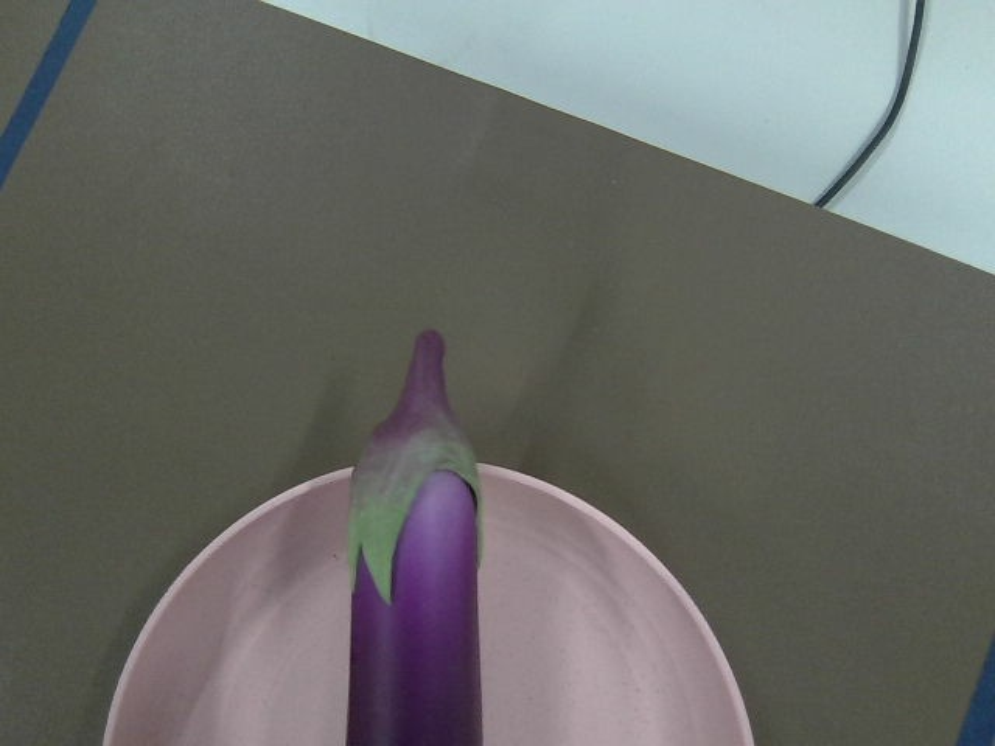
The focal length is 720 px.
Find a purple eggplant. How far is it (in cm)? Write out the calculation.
Location: (415, 482)
Endpoints: (350, 538), (478, 538)
Apparent size = 478 − 350 = 128 px
True size ≈ 3.7 cm
Depth = focal length × true size / apparent size = 720 × 3.7 / 128 = 20.8 cm
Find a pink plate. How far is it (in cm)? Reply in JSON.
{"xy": [599, 653], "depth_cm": 23.8}
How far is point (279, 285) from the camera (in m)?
0.269
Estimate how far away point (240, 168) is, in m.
0.276
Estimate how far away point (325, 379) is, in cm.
26.3
